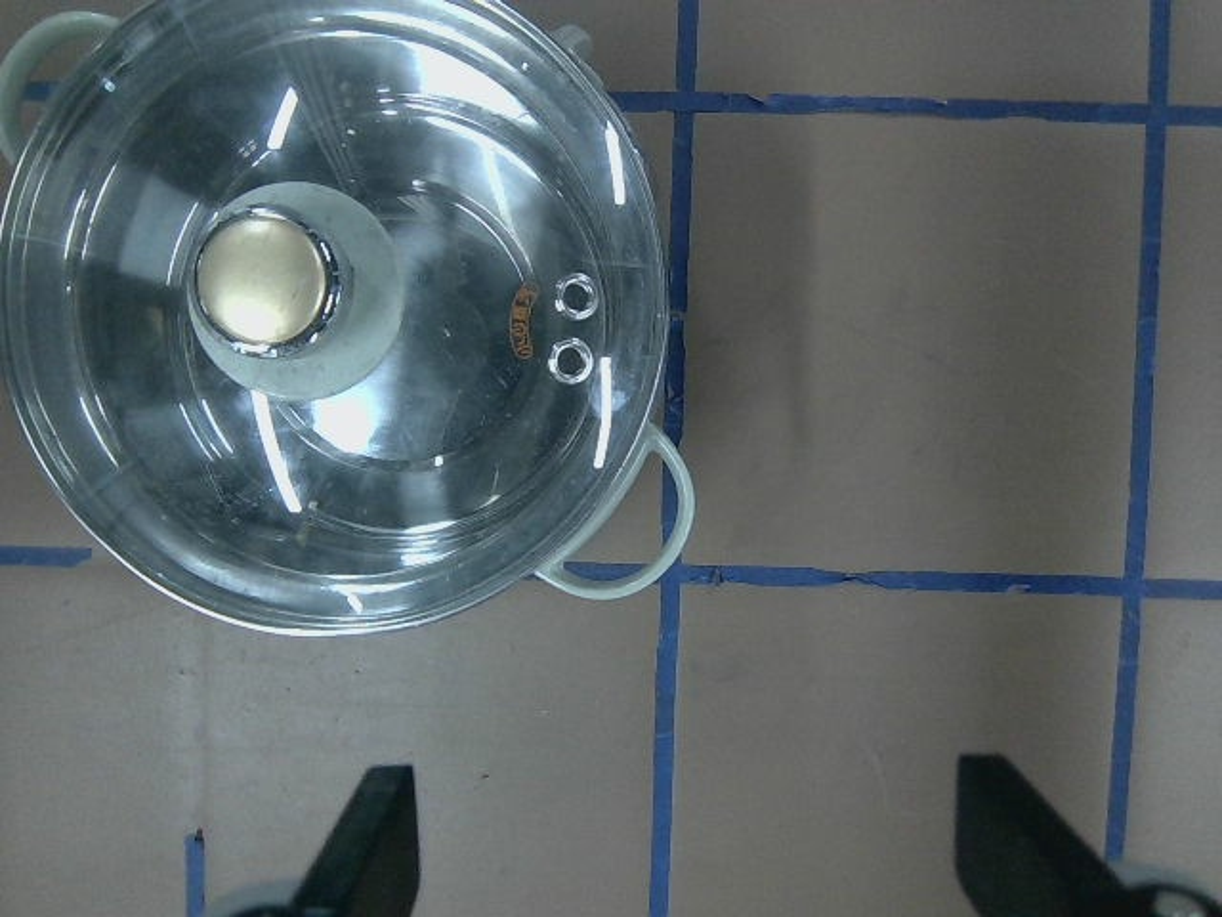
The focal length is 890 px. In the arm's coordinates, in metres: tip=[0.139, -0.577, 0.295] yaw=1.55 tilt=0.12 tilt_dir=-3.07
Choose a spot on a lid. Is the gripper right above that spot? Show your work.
Lid: pixel (442, 383)
Where the gripper would land: (648, 576)
Gap right in the image: about -0.095 m
Gap up in the image: about 0.097 m
Image right, in the arm's axes = (cos(yaw), sin(yaw)) = (cos(1.55), sin(1.55)) = (0.021, 1.000)
Image up, in the arm's axes = (-sin(yaw), cos(yaw)) = (-1.000, 0.021)
Move = gap right * image right + gap up * image up = -0.095 * (0.021, 1.000) + 0.097 * (-1.000, 0.021) = (-0.099, -0.093) m
Target = tip + move = (0.139, -0.577) + (-0.099, -0.093) = (0.040, -0.670) m
Length of the move = sqrt((-0.099)^2 + (-0.093)^2) = 0.136 m
Lined up (within 0.02 m)? 0.136 >= 0.02, so no
